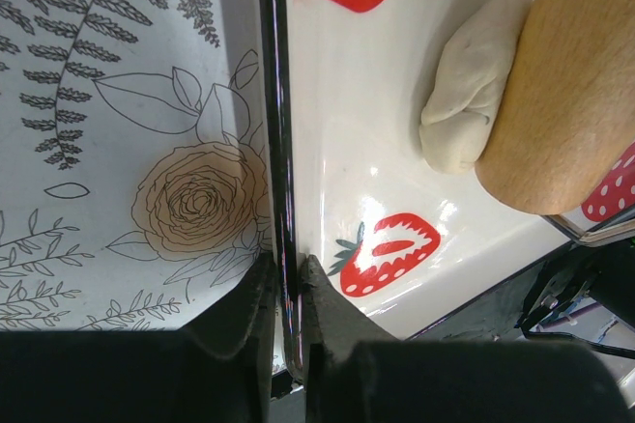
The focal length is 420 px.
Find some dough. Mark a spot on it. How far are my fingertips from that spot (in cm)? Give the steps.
Where the fingertips would meet: at (285, 262), depth ≈ 14.9 cm
Dough: at (470, 90), depth ≈ 12.9 cm
Forward = object depth - fingertip depth = 12.9 - 14.9 = -2.0 cm
Right of the fingertips ≈ 5.8 cm
Down from the fingertips ≈ -5.6 cm
Straight-line distance = sqrt(forward^2 + right^2 + down^2) = sqrt((-2.0)^2 + 5.8^2 + (-5.6)^2) = 8.3 cm
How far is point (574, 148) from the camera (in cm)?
12.2
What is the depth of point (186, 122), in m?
0.105
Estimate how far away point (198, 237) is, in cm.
12.9
